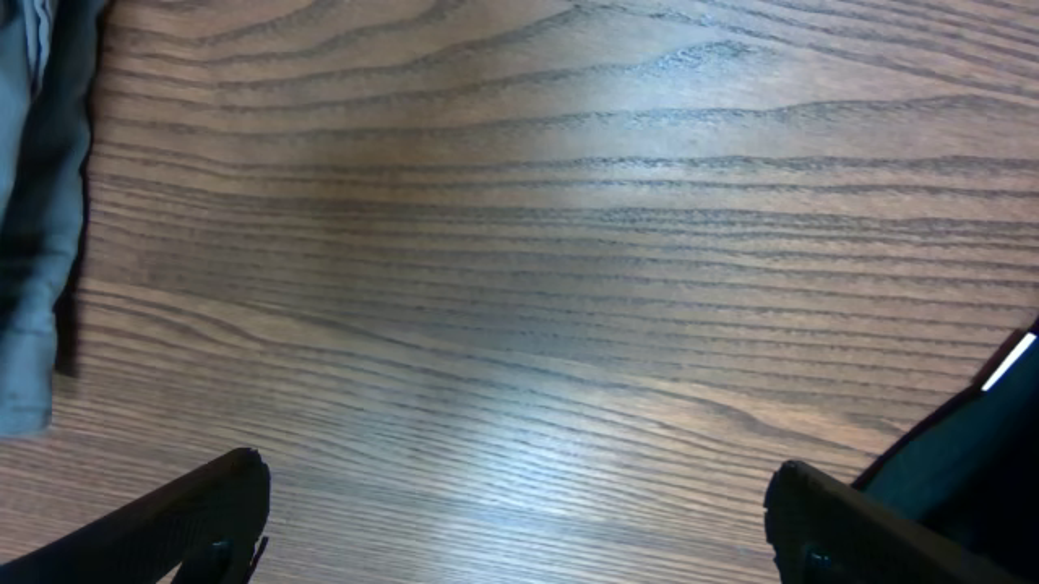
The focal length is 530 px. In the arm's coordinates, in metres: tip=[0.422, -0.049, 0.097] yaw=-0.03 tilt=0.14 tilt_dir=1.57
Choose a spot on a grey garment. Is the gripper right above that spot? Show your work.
Grey garment: pixel (38, 273)
Going straight down, the gripper lands at: (521, 298)
Error right in the image ~ -0.163 m
Error up in the image ~ 0.012 m
Image right, in the arm's axes = (cos(yaw), sin(yaw)) = (cos(-0.03), sin(-0.03)) = (1.000, -0.030)
Image up, in the arm's axes = (-sin(yaw), cos(yaw)) = (0.030, 1.000)
Move = error right * image right + error up * image up = -0.163 * (1.000, -0.030) + 0.012 * (0.030, 1.000) = (-0.163, 0.017) m
Goal = tip + move = (0.422, -0.049) + (-0.163, 0.017) = (0.259, -0.032) m
Distance to move = sqrt((-0.163)**2 + 0.017**2) = 0.164 m
Lined up (within 0.02 m)? 0.164 >= 0.02, so no
